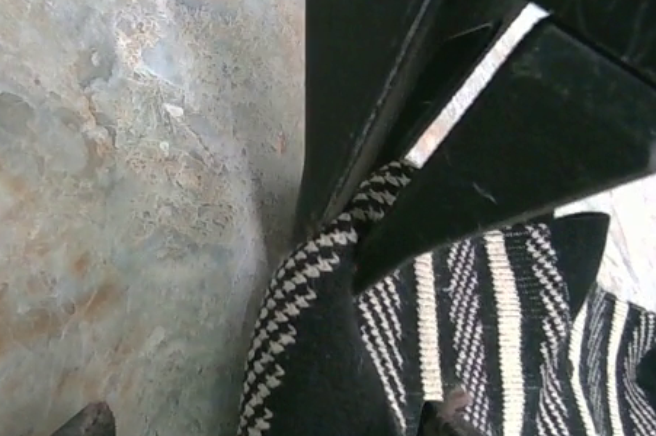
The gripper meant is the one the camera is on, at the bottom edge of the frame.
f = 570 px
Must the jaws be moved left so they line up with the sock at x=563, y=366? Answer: no
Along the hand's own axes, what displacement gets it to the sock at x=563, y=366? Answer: right 4.3 inches, down 2.5 inches, forward 3.7 inches
